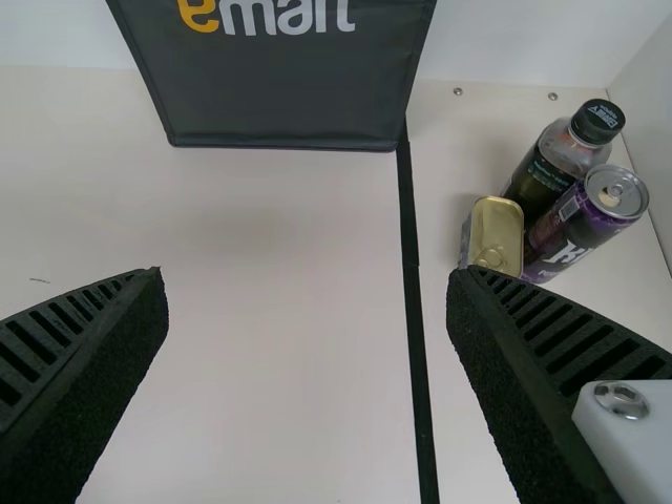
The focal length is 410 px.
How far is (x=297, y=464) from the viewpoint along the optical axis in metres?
0.38

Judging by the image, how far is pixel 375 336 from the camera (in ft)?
1.43

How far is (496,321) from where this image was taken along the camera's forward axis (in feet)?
0.29

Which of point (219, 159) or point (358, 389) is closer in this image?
point (358, 389)

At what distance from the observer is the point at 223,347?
0.42 meters

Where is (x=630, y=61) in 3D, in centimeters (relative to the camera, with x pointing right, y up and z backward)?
(40.5, 26.2, -56.3)

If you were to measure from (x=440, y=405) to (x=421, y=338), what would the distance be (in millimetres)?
69

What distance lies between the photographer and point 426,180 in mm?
523

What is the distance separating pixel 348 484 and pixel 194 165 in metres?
0.40

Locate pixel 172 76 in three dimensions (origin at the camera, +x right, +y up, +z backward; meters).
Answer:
(-0.169, 0.181, -0.422)

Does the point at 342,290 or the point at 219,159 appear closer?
the point at 342,290

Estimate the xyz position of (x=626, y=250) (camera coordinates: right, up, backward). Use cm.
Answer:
(35.1, 0.1, -49.5)

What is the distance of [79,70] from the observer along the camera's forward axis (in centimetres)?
57.3

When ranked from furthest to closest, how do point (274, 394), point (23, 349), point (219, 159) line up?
point (219, 159) → point (274, 394) → point (23, 349)

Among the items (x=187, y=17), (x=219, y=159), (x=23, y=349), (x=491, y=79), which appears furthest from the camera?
(x=491, y=79)

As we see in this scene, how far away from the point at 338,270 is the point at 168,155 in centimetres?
26.3

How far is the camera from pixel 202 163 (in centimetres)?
51.7

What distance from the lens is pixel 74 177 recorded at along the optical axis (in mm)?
499

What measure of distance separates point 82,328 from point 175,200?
17.24 inches

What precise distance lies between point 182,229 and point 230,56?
19.8 centimetres

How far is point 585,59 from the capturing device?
1.854ft

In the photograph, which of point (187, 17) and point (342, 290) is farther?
point (342, 290)

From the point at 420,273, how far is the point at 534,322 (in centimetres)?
38.6
